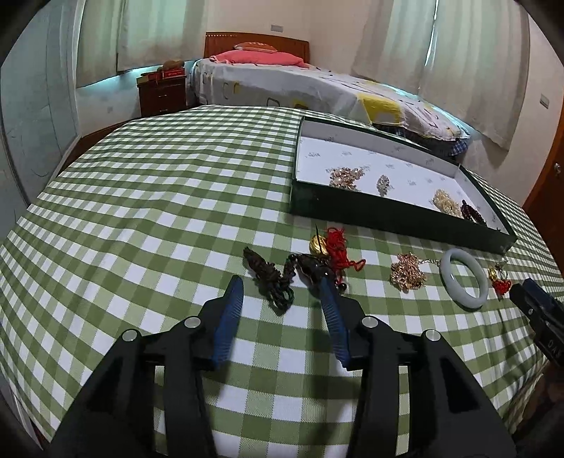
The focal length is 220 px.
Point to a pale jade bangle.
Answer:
(464,278)

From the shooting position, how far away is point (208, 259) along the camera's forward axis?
14.9 cm

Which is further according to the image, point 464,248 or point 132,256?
point 464,248

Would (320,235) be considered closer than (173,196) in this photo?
Yes

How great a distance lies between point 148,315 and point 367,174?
0.930 feet

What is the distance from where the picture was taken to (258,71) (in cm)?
83.0

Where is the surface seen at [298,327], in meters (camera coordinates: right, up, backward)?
(0.010, -0.060, -0.121)

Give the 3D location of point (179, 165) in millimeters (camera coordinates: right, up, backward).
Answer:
(-126, 75, -237)

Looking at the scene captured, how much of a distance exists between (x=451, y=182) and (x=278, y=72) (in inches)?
29.98

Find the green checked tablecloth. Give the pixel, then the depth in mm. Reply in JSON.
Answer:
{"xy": [141, 218], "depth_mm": 166}

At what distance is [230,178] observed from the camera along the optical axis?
22.7cm

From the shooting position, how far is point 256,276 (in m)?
0.14

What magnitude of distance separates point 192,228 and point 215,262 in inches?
1.62

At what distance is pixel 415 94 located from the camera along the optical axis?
1.38 m

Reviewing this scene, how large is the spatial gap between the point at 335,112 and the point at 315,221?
0.52 meters

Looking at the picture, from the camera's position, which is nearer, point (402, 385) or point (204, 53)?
point (402, 385)

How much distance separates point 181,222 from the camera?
0.560 feet

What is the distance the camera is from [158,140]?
0.29 metres

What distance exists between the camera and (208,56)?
165.3 cm

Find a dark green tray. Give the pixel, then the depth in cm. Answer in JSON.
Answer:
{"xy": [388, 215], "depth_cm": 17.8}
